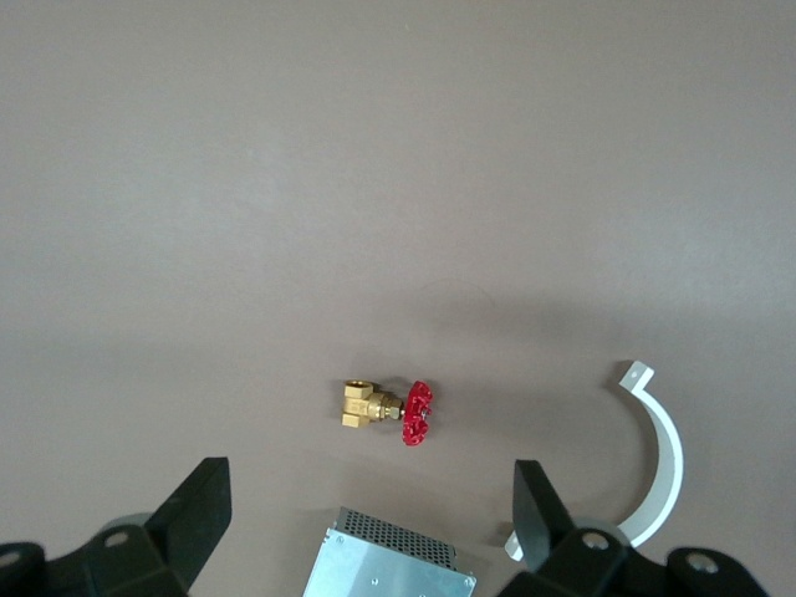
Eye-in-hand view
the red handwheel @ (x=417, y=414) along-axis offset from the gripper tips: 0.207 m
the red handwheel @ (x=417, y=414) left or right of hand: right
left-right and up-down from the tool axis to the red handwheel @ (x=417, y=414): right: 0.022 m, down: 0.042 m
